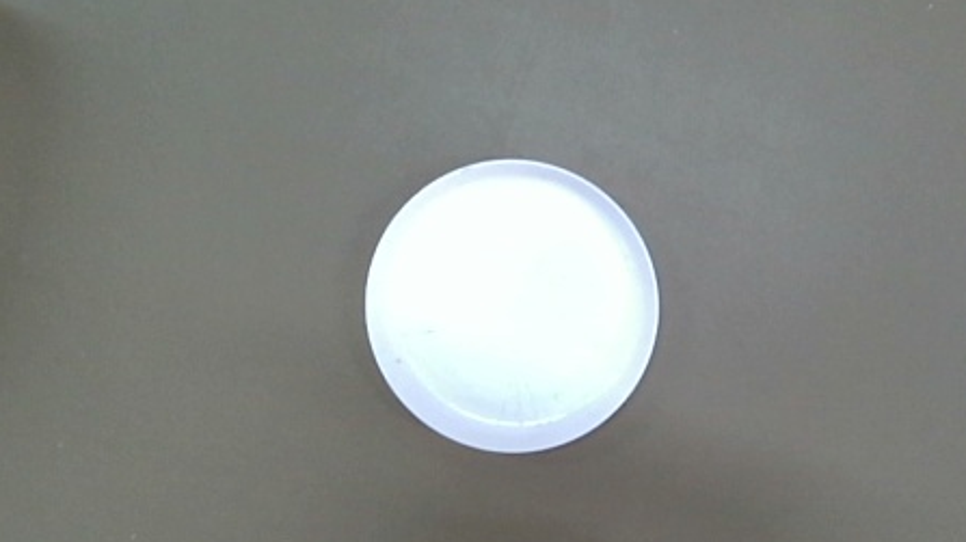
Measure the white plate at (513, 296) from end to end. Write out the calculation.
Real span ≈ 18.6 cm
Endpoints: (512, 160), (512, 452)
Apparent span = 452 − 160 = 292 px
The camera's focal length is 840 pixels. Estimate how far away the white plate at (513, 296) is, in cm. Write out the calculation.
Depth = focal length × real span / apparent span = 840 × 18.6 / 292 = 53.5 cm
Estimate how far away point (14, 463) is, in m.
0.565
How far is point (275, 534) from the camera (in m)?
0.568
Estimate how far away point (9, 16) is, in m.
0.531
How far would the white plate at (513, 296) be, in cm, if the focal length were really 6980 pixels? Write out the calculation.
Depth = focal length × real span / apparent span = 6980 × 18.6 / 292 = 444.6 cm
